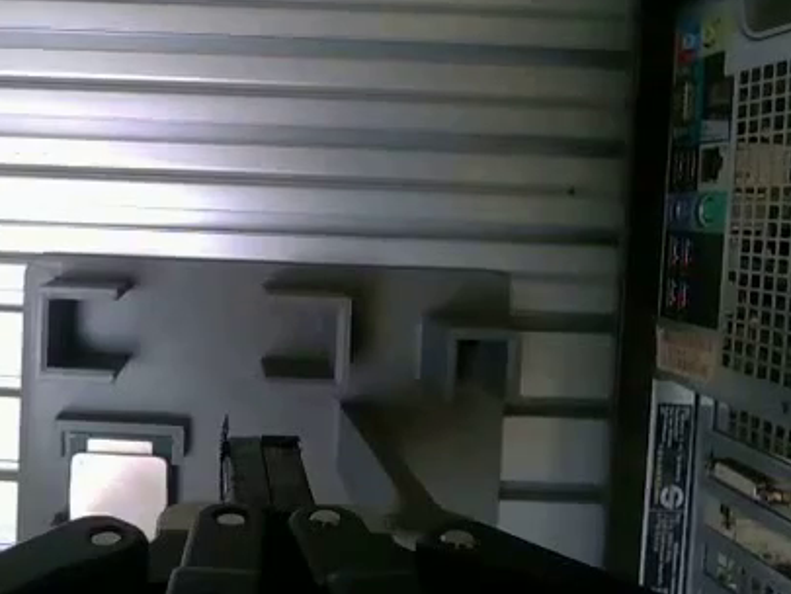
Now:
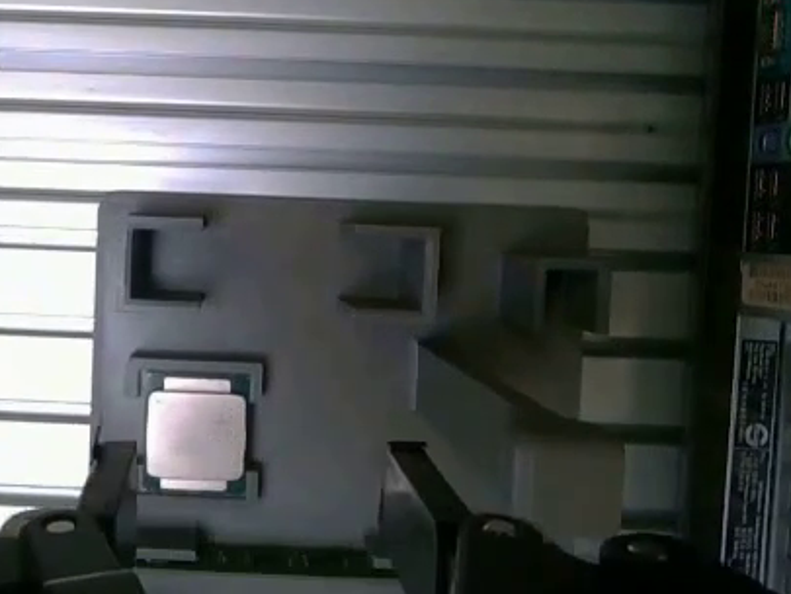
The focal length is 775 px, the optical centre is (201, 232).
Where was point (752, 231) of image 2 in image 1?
[667, 297]
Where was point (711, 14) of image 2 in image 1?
[629, 80]
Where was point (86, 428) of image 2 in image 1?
[15, 485]
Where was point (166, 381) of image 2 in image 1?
[89, 443]
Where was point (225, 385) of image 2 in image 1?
[147, 447]
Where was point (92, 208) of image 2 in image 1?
[20, 270]
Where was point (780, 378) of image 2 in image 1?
[694, 441]
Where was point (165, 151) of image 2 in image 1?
[91, 213]
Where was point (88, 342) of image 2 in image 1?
[17, 402]
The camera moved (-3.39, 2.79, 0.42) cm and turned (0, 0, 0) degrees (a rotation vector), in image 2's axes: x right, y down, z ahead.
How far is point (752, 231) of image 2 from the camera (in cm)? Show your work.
In image 1: (667, 297)
Lens distortion: too large to triangulate
Depth ≈ 31.8 cm
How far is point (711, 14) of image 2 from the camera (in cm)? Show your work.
In image 1: (629, 80)
Lens distortion: too large to triangulate
Depth ≈ 33.8 cm
